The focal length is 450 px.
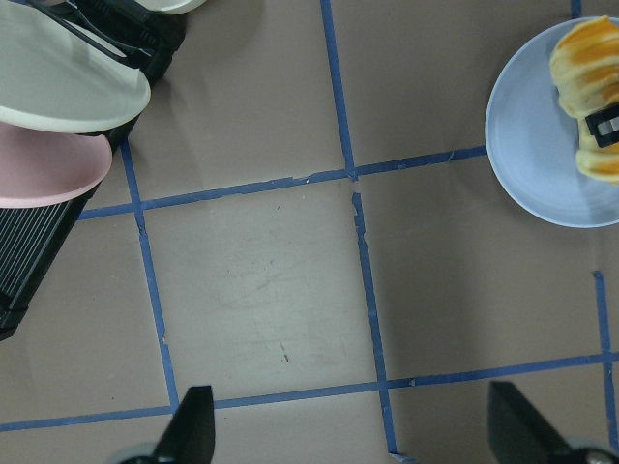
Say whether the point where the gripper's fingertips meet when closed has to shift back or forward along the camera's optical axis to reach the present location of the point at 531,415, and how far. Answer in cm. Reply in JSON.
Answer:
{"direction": "back", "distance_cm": 3.9}

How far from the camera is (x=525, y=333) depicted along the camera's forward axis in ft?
1.576

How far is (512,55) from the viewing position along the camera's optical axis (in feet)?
1.478

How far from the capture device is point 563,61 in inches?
16.33

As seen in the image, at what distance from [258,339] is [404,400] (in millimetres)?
176

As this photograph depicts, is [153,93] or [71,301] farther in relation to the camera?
[71,301]

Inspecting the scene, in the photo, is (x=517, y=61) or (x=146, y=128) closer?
(x=517, y=61)

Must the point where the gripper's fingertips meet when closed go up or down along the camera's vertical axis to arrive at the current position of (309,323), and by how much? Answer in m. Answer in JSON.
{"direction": "down", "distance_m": 0.042}

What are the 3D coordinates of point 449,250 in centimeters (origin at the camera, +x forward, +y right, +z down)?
(47.6, 14.6, 1.8)

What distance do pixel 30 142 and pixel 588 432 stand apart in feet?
2.093

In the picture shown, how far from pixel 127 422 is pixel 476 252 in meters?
0.441

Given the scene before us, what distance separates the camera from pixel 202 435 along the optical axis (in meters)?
0.132

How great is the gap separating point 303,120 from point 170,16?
6.60 inches

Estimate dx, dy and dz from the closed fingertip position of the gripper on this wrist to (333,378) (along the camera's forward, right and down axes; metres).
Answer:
(0.340, 0.011, 0.104)

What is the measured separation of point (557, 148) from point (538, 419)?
16.07 inches

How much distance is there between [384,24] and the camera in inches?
17.93

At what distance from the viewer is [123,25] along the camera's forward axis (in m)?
0.446

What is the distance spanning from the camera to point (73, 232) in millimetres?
502

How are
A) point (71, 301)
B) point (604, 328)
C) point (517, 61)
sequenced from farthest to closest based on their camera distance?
point (71, 301) > point (604, 328) > point (517, 61)

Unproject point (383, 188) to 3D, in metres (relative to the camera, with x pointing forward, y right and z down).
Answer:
(0.474, 0.075, -0.048)

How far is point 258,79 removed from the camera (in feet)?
1.542

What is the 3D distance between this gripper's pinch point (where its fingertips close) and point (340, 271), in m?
0.327

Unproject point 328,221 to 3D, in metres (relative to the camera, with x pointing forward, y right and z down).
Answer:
(0.482, 0.017, -0.013)

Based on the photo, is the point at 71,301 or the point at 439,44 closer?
the point at 439,44

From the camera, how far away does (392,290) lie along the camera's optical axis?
485 millimetres

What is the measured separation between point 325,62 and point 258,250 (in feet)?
0.691

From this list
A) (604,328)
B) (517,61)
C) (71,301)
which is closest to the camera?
(517,61)
